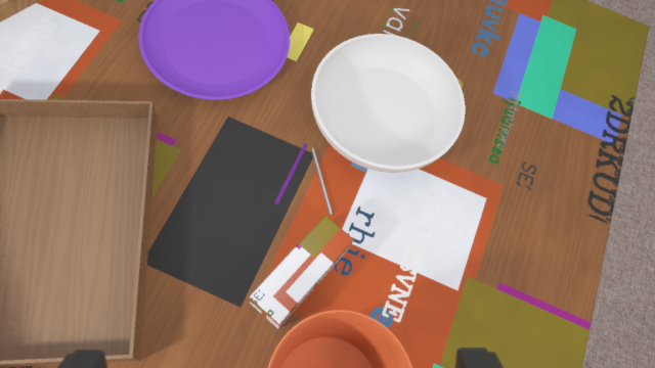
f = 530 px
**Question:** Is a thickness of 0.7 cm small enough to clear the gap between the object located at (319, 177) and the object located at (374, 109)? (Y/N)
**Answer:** Y

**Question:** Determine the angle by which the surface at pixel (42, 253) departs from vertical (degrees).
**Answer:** ~90 deg

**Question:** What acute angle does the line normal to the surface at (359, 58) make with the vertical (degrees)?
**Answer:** ~49 deg

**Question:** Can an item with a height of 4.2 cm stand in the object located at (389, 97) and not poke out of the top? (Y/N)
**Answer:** N

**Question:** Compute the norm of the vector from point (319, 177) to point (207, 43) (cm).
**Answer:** ~17.0 cm

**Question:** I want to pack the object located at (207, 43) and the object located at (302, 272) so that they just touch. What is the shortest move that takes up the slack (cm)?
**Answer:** ~13.6 cm

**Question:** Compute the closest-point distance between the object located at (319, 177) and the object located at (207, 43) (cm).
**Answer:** ~7.3 cm

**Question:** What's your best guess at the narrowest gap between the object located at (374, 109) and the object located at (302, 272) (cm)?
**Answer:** ~5.5 cm

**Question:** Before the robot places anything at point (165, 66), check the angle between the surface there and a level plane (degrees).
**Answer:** ~17 deg

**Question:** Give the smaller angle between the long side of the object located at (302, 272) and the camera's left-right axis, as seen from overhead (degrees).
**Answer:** ~50 deg

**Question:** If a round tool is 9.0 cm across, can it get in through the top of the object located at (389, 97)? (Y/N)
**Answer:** Y

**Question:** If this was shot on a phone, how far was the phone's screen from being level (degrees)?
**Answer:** ~24 deg

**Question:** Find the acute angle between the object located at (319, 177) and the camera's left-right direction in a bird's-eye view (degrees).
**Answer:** ~75 deg

